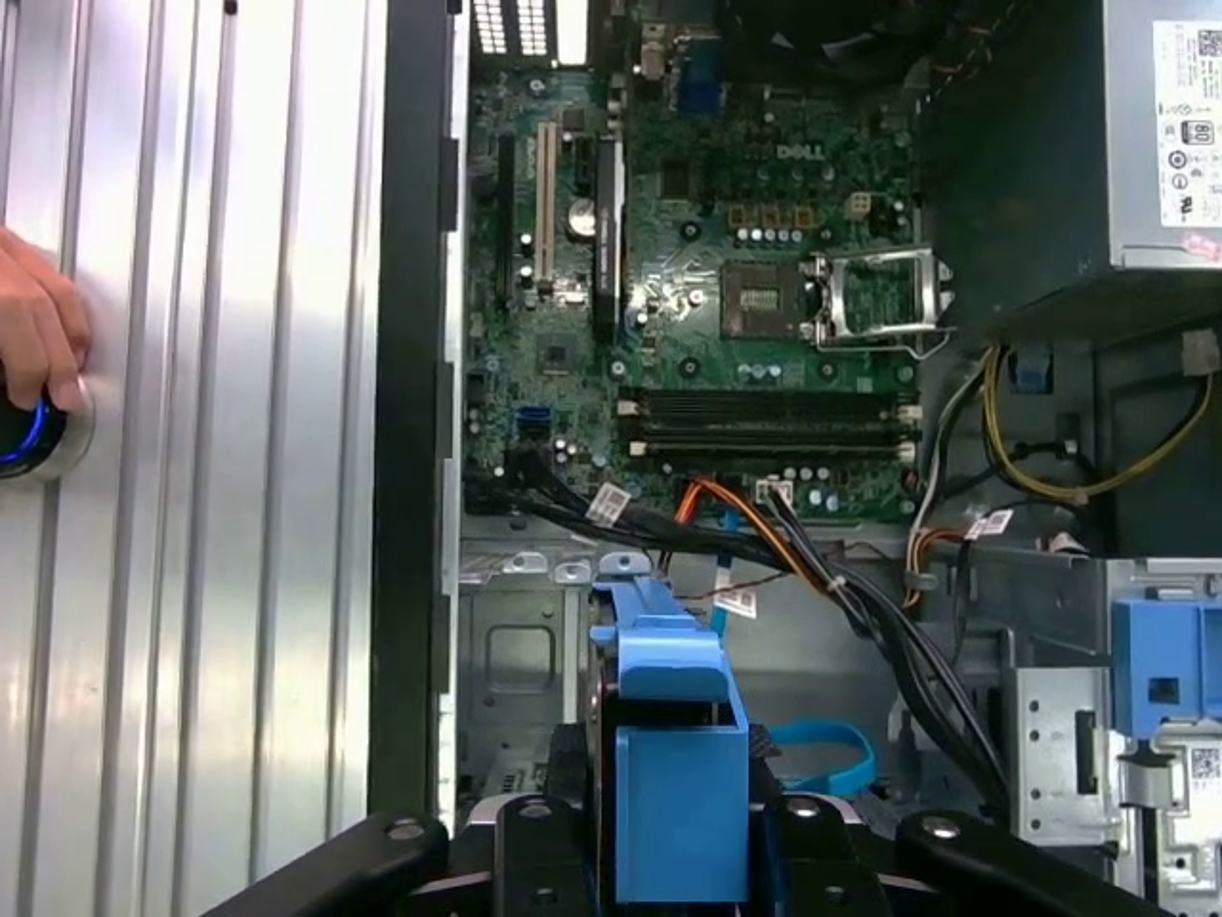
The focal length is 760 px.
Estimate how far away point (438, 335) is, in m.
0.25
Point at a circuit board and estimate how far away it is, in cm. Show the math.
Pixel: (766, 182)
Edges: (686, 480), (697, 117)
Apparent size = sqrt((697 - 686)^2 + (480 - 117)^2) = 363 px
Real size ≈ 20.2 cm
Depth = focal length * real size / apparent size = 760 * 20.2 / 363 = 42.3 cm
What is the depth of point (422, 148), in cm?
25.1
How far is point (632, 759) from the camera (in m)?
0.12
